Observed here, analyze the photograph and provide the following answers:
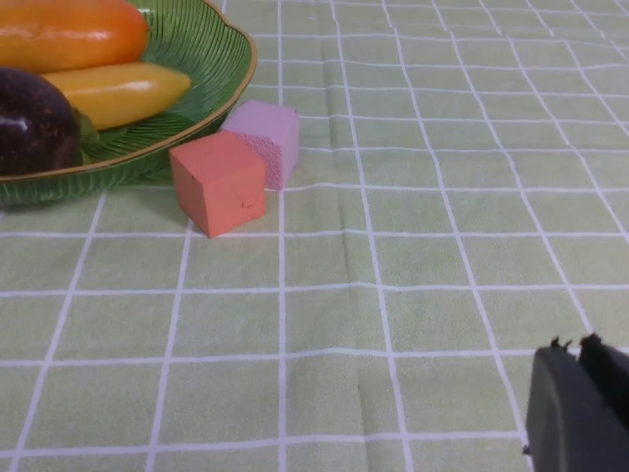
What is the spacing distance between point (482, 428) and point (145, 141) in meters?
0.252

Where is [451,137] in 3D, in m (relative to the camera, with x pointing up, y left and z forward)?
(0.065, -0.090, 0.391)

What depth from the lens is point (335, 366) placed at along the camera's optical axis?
0.258 metres

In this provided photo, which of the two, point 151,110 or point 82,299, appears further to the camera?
point 151,110

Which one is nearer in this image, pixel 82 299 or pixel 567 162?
pixel 82 299

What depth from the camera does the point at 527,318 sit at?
0.283 metres

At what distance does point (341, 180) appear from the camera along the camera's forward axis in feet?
1.156

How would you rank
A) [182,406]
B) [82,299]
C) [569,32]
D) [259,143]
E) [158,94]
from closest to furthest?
[182,406], [82,299], [259,143], [158,94], [569,32]

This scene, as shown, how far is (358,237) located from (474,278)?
0.064 meters

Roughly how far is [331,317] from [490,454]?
0.090 meters

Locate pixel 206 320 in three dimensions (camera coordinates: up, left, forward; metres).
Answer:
(-0.038, 0.049, 0.273)

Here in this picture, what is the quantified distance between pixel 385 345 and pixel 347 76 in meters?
0.245

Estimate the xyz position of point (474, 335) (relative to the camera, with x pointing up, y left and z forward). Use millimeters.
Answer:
(-47, -75, 274)

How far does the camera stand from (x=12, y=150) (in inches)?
11.38

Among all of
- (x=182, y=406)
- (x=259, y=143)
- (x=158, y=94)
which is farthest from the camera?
(x=158, y=94)

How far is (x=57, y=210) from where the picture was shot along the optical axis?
12.63 inches

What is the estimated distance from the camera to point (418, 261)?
0.307 m

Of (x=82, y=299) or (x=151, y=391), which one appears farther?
(x=82, y=299)

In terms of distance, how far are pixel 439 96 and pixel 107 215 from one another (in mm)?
245

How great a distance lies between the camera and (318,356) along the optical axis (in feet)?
0.856

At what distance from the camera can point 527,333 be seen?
276 mm

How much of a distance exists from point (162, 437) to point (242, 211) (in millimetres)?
123

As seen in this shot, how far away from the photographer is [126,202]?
1.075 ft
